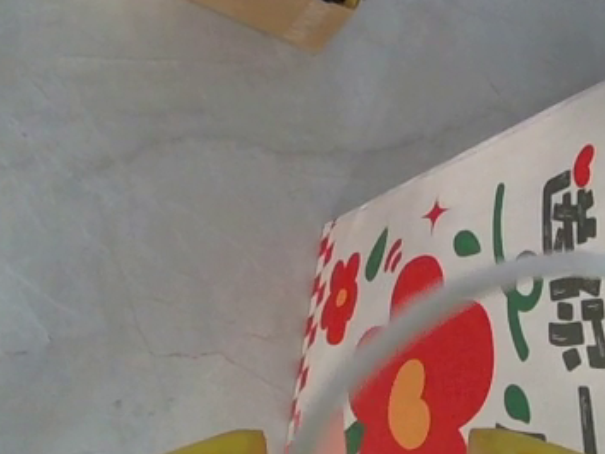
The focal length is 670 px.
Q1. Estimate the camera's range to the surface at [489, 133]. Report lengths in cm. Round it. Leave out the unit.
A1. 45

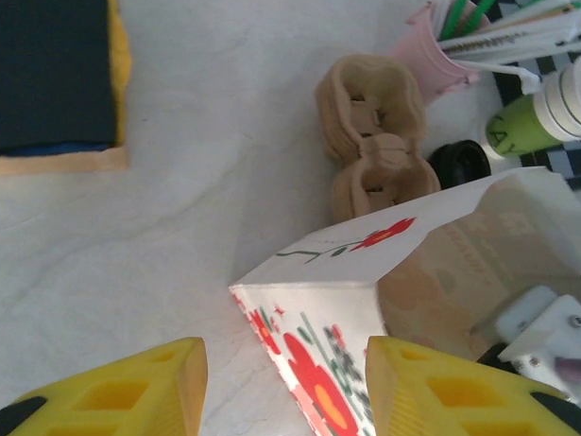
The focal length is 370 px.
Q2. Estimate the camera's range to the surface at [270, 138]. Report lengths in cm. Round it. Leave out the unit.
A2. 43

